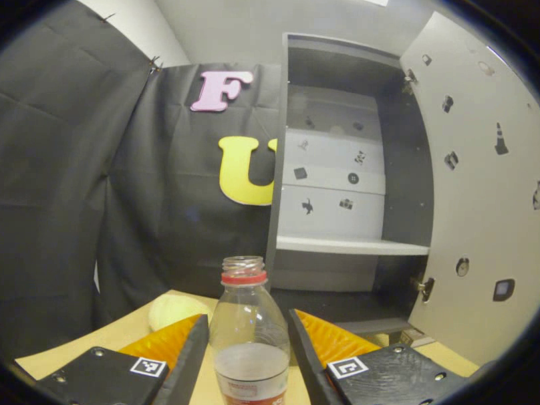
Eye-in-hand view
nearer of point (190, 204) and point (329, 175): Point (329, 175)
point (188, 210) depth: 81.7 cm
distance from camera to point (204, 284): 78.6 cm
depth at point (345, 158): 70.4 cm
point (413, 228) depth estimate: 48.9 cm
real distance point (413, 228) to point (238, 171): 66.6 cm
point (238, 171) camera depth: 84.3 cm
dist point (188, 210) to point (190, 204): 2.5 cm
